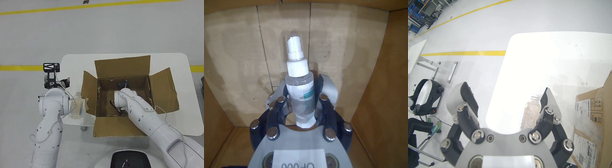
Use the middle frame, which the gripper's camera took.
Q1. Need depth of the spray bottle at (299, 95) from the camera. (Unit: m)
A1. It's about 0.098 m away.

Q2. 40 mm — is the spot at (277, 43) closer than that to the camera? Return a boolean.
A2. false

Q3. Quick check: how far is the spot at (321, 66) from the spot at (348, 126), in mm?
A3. 83 mm or so.

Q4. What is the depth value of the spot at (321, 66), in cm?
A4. Approximately 11.6 cm.

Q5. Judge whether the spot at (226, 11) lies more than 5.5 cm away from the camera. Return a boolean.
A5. true

